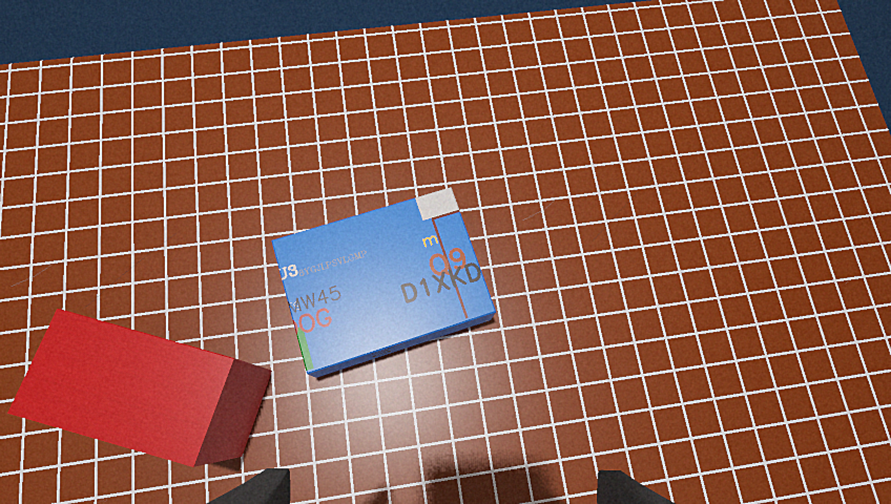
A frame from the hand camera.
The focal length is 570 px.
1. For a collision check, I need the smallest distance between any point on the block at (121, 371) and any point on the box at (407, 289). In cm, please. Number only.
2.4
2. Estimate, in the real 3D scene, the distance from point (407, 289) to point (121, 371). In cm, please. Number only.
14.7
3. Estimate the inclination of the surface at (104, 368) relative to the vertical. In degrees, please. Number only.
90
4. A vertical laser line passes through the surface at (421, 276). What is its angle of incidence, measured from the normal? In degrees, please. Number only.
0
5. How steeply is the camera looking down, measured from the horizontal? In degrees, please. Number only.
74
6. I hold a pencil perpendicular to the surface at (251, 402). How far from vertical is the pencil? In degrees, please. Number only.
90
